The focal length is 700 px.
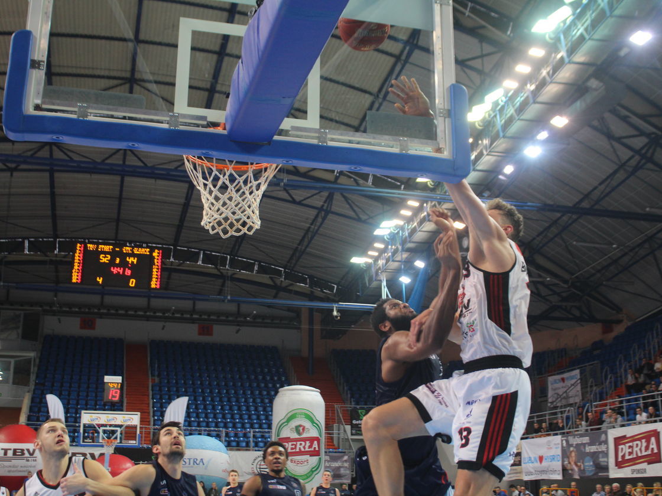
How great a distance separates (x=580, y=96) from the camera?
12719mm

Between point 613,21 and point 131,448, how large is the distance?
1109cm

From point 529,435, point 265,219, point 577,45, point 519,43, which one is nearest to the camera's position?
point 577,45

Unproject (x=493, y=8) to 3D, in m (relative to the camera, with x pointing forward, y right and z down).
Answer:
(13.97, 3.23, -4.76)

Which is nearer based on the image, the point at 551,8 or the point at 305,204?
the point at 551,8

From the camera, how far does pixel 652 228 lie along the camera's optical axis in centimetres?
1980

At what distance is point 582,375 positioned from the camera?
78.9 feet

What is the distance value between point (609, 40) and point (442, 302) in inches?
361

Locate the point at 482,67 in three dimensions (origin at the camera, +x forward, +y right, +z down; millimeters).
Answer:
(14926, 3216, -3833)

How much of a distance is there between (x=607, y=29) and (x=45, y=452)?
33.2ft

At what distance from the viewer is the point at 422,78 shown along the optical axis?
5678 mm

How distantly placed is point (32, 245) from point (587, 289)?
67.9 feet

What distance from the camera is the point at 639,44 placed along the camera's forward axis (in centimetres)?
1169

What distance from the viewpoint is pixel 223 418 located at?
25.4m

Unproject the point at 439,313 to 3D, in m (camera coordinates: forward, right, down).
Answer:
(3.88, 0.60, 0.36)

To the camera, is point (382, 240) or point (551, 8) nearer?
point (551, 8)

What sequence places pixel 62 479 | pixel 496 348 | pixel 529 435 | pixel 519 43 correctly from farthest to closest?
pixel 529 435 > pixel 519 43 > pixel 62 479 > pixel 496 348

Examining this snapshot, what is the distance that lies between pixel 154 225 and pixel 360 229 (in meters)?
7.60

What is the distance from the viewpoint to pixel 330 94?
5.49 m

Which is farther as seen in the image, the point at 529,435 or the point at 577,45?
the point at 529,435

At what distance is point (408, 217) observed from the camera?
18.7 meters

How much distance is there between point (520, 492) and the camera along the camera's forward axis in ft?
54.9

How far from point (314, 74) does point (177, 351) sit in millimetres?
26238
